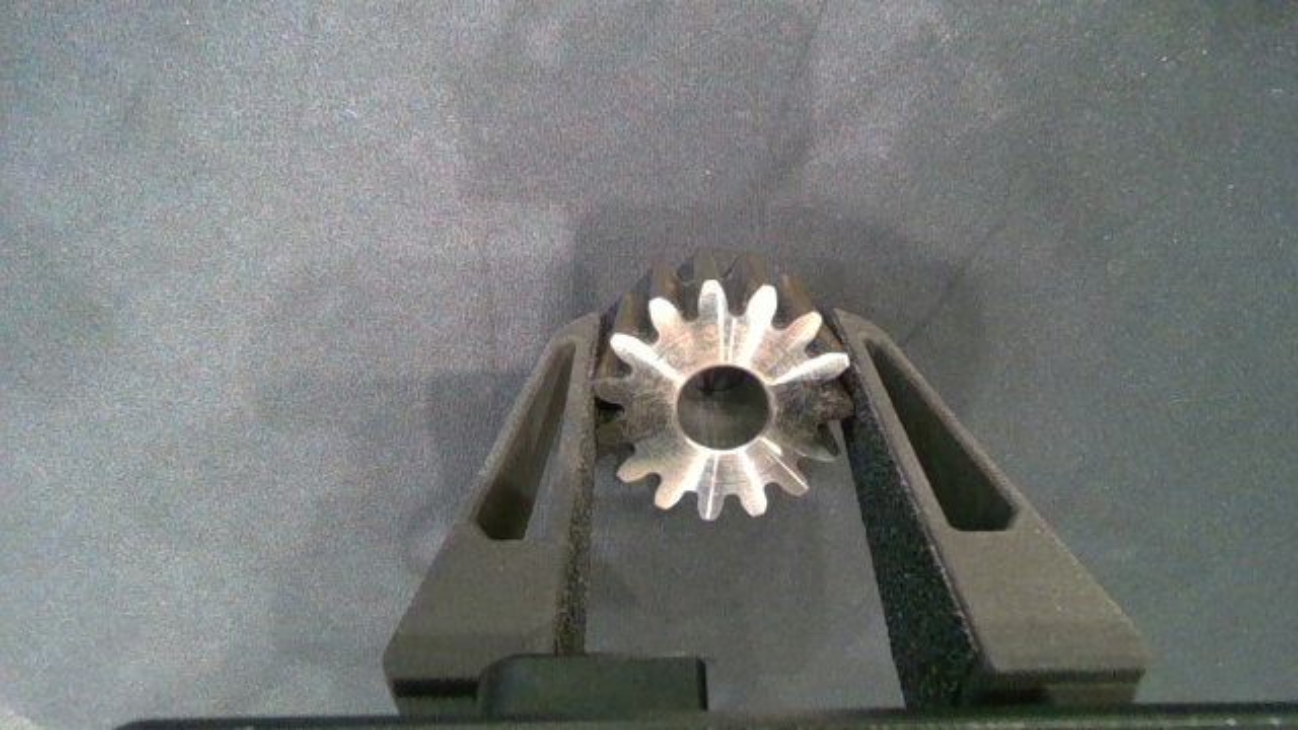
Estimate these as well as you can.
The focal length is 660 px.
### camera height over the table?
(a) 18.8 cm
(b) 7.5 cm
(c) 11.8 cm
c

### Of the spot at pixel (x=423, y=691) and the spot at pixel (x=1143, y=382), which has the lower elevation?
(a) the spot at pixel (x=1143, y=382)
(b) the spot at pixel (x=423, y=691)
a

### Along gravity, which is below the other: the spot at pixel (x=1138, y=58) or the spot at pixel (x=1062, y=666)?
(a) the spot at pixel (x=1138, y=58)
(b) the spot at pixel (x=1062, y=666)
a

